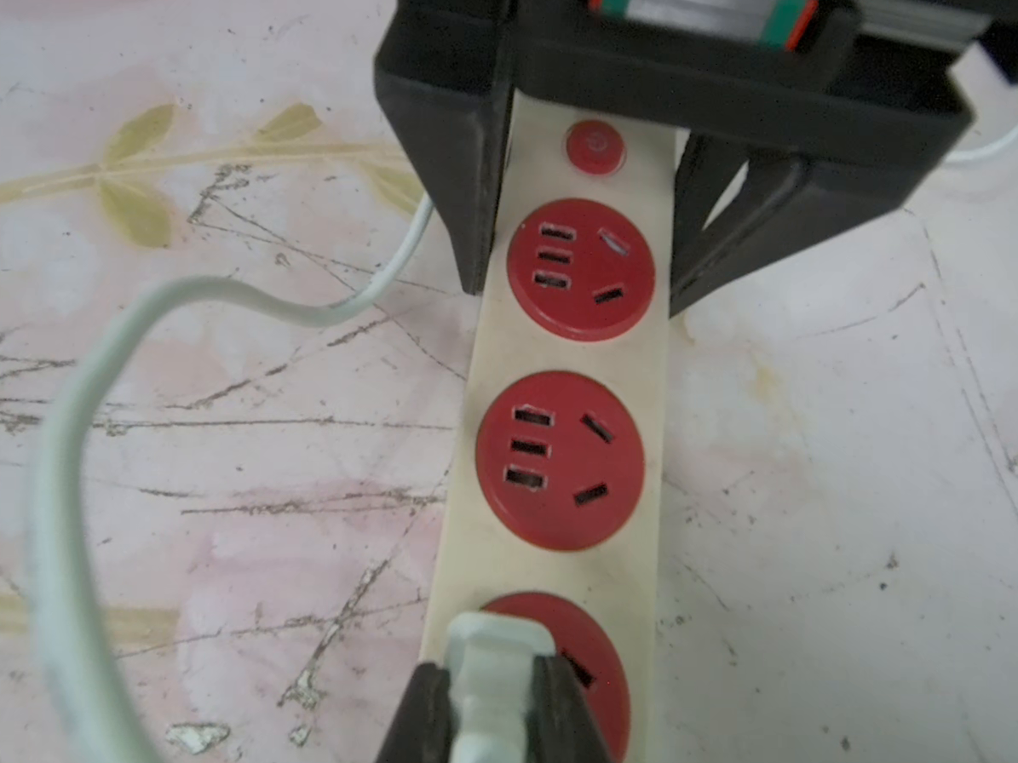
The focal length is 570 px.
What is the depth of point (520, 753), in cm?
7.3
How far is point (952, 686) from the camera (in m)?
0.147
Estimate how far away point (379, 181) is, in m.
0.193
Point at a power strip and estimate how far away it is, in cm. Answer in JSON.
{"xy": [562, 141], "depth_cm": 15.7}
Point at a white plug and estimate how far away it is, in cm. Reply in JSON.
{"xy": [494, 645], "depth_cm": 9.5}
